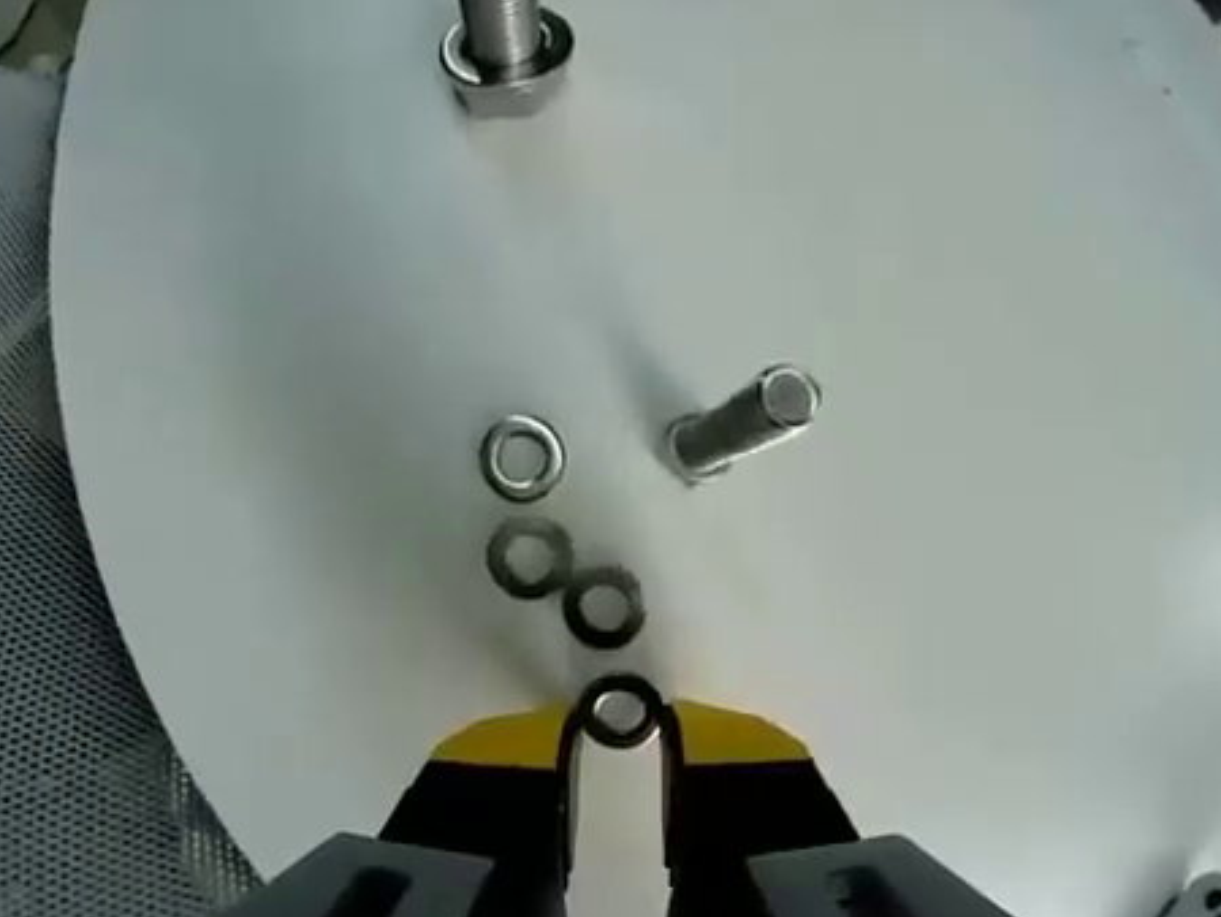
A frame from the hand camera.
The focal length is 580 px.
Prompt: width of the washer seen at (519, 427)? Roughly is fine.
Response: Close to 19 millimetres.

